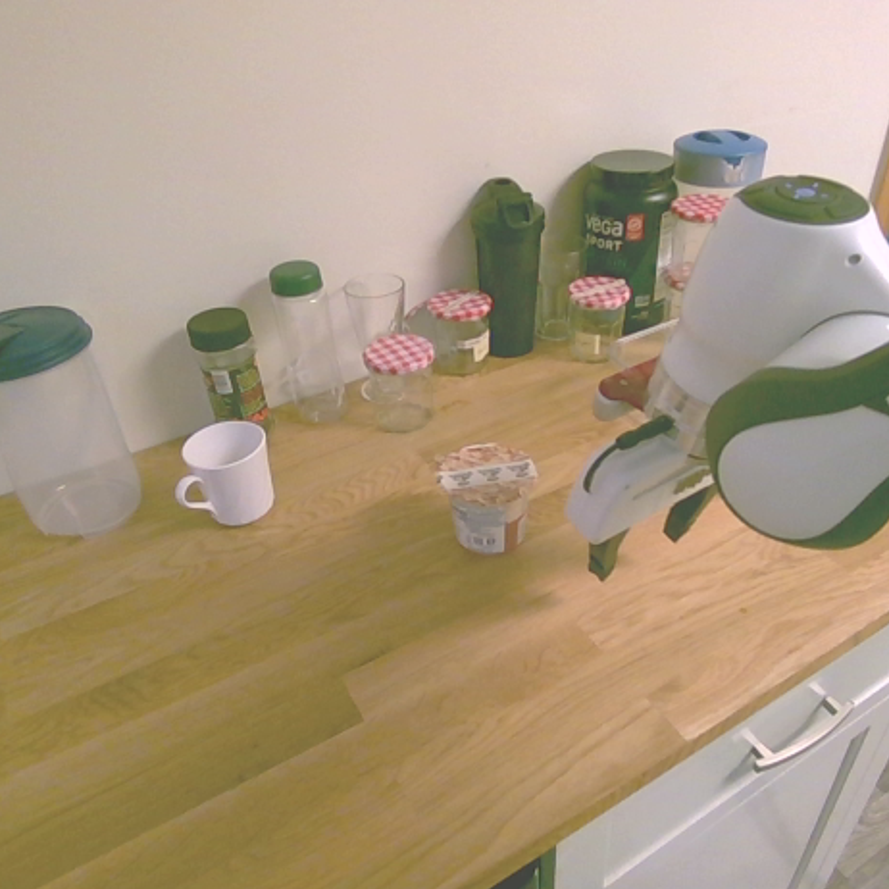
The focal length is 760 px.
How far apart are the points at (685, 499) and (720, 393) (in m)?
0.196
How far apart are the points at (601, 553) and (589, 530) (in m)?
0.092
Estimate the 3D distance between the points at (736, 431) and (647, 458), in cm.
13.8
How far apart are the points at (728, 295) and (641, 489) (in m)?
0.159
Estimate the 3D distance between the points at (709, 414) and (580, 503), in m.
0.109
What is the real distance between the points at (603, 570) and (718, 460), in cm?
26.1
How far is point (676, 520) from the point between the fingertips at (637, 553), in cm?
4.5
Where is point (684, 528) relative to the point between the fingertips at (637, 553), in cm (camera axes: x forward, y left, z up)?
-0.5, -4.0, 2.3
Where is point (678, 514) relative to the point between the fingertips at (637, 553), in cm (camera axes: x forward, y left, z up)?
-0.5, -3.5, 3.5
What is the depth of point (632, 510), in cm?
55.4
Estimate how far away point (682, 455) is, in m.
0.535
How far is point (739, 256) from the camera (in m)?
0.424
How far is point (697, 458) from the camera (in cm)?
53.9
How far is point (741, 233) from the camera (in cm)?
42.1
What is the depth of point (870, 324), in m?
0.404
